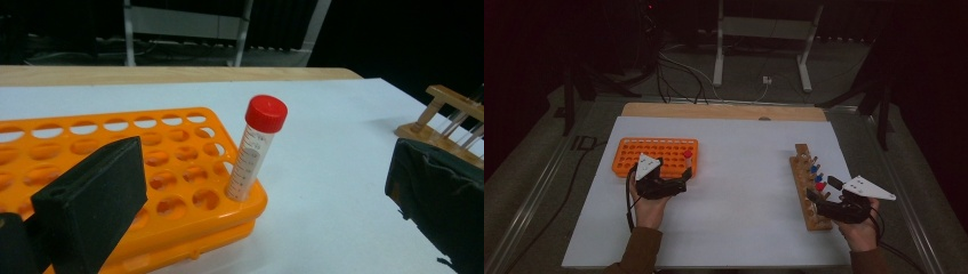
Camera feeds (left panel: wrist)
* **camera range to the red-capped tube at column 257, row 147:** 13.8cm
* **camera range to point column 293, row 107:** 38.9cm
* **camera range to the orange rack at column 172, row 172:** 17.4cm
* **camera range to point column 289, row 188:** 25.1cm
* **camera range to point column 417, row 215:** 7.3cm
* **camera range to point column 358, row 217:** 24.1cm
